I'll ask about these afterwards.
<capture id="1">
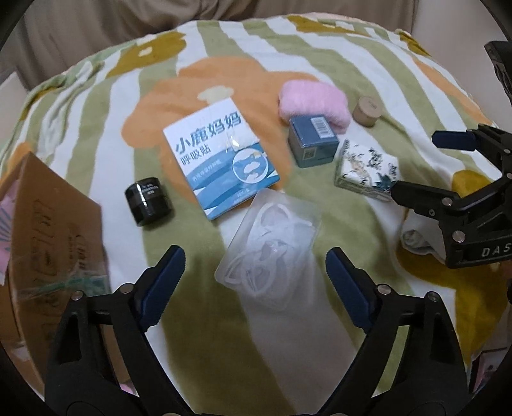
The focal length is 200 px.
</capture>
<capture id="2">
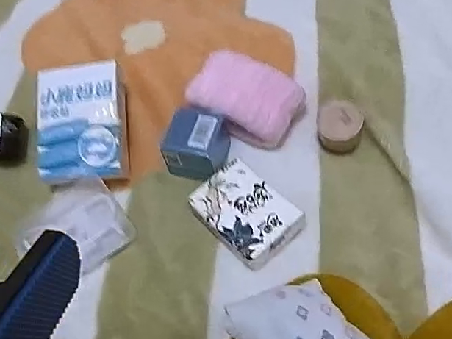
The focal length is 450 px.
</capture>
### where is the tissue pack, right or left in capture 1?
right

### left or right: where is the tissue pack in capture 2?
left

